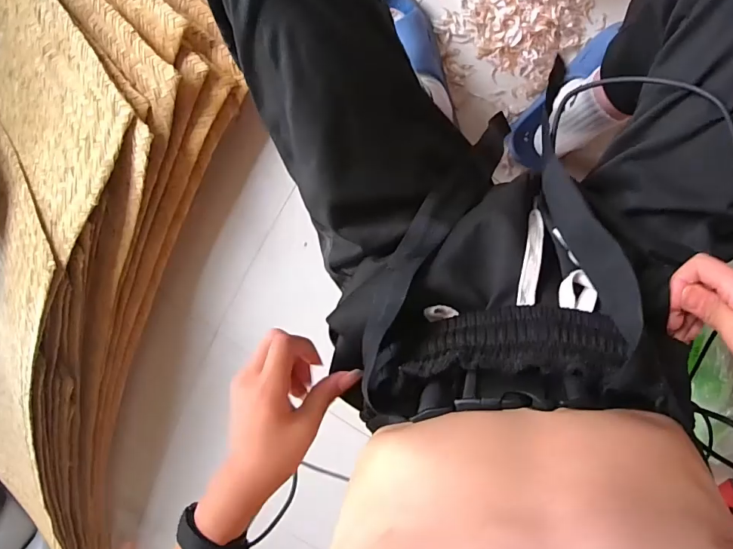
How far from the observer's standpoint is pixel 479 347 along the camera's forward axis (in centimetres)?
27.1

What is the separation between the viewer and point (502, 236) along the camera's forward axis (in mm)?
304

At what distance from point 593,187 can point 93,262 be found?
0.877 meters

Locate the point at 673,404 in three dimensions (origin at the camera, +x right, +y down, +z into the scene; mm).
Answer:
(186, 88, 236)

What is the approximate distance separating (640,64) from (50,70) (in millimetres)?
978

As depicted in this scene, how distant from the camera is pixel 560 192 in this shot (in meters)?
0.301

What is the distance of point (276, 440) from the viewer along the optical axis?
0.942ft

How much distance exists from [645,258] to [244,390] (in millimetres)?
286

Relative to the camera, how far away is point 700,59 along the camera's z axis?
9.86 inches

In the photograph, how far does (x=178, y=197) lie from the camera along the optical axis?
75.1cm

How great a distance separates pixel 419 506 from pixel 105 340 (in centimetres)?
93.9

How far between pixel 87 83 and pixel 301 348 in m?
0.670

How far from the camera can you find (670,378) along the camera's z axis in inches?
9.56

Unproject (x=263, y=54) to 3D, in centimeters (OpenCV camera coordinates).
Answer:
(-8.2, -15.7, 30.9)

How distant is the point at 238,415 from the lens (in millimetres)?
285

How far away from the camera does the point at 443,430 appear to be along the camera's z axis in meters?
0.242

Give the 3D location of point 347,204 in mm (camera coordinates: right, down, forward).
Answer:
(-14, -50, 335)
